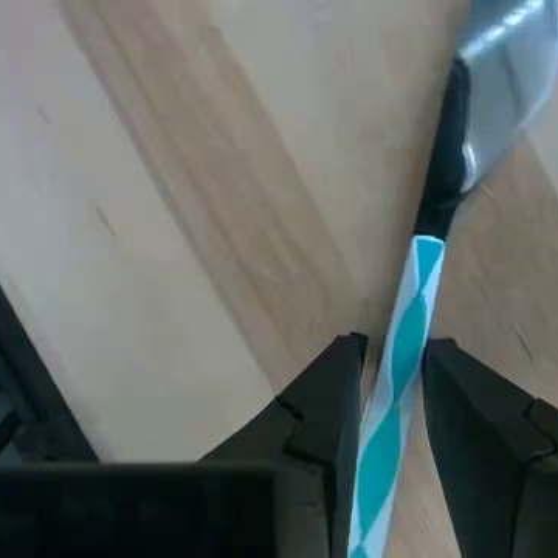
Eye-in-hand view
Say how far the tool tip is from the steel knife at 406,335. around 0.6 in
